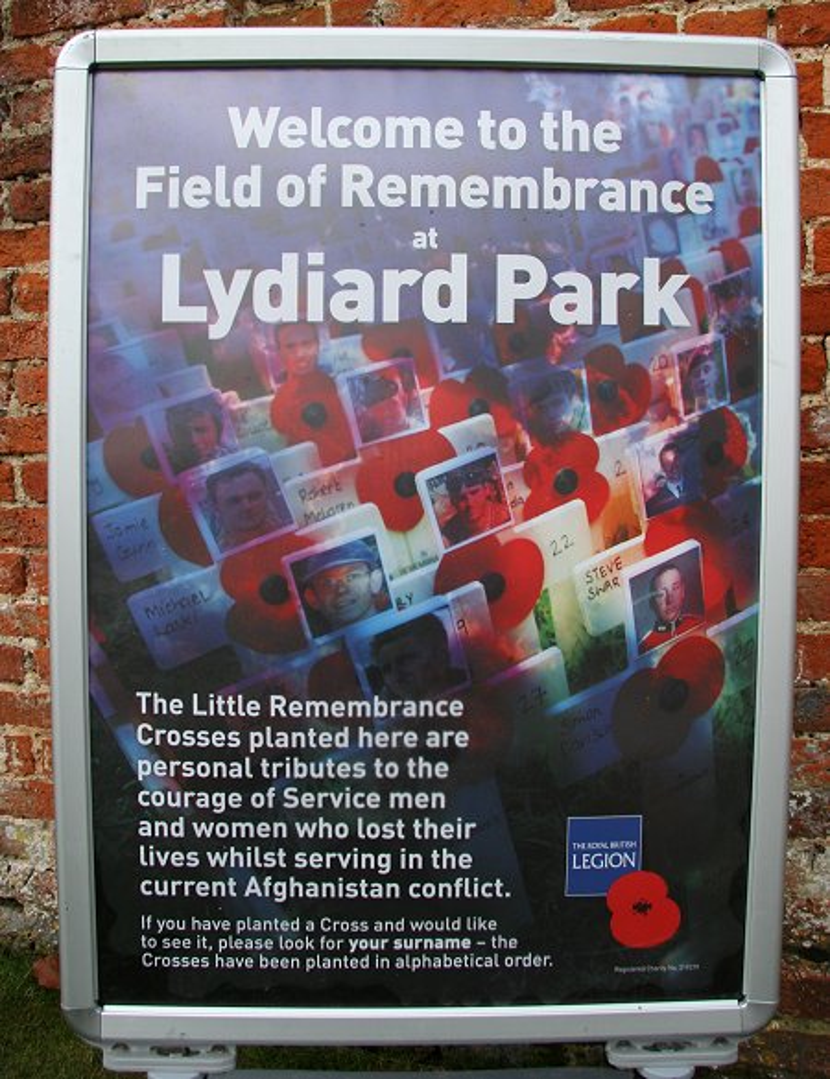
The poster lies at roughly 5.5 feet from the camera.
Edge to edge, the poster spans 2.7 feet.
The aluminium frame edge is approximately 3.0 feet in width.
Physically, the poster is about 3.8 feet in length.
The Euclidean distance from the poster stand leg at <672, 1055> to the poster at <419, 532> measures 2.5 feet.
